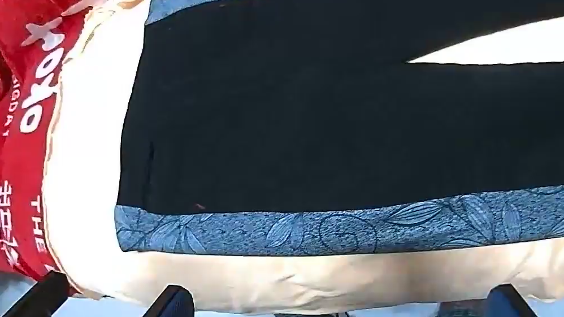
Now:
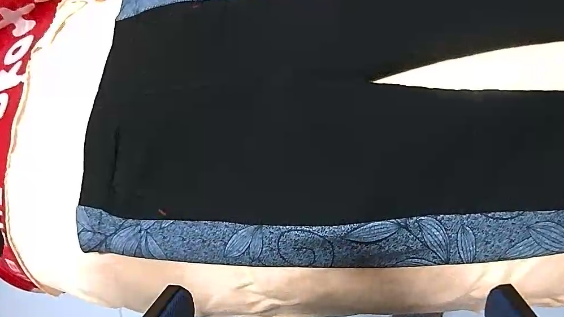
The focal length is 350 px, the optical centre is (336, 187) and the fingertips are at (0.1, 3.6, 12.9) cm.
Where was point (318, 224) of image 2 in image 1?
[359, 207]
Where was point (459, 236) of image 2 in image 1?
[504, 214]
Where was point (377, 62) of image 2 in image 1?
[406, 47]
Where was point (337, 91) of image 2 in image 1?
[369, 76]
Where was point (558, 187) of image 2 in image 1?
out of view
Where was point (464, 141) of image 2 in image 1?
[502, 117]
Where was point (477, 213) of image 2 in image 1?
[521, 189]
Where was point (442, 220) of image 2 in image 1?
[486, 198]
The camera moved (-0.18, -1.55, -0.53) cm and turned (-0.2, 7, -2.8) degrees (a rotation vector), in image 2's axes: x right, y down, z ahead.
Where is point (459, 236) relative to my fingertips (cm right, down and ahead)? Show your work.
Same point in image 1: (504, 214)
Lens distortion: significant, but it mostly cancels in the depth
Corrected for the turn = (504, 214) rotated by (0.2, -7, 2.8) degrees = (453, 218)
Disparity in y = 218 - 236 = -18 px
Pixels from centre = 218 - 187 = 31 px
Depth = (focal length × move down - pixels from centre × move ahead) / disparity = (350 × (-1.55) - 31 × (-0.53)) / (-18) = (-542.5 - (-16.43)) / (-18) = -526.07 / (-18) = 29.2 cm
Right of the camera ≈ 10.8 cm
Down from the camera ≈ 4.3 cm
Offset = (right, down, depth) - fingertips = (10.8, 4.3, 29.2) - (0.1, 3.6, 12.9) = (10.7, 0.7, 16.3) cm
Between the fingers? no
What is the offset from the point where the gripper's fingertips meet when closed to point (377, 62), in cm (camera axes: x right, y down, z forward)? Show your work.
Same point in image 1: (406, 47)
Lens distortion: too large to triangulate
Depth ≈ 32.8 cm
Right of the camera ≈ 4.1 cm
Down from the camera ≈ -12.4 cm
Offset = (right, down, depth) - fingertips = (4.1, -12.4, 32.8) - (0.1, 3.6, 12.9) = (4.0, -16.0, 19.9) cm
Between the fingers? no
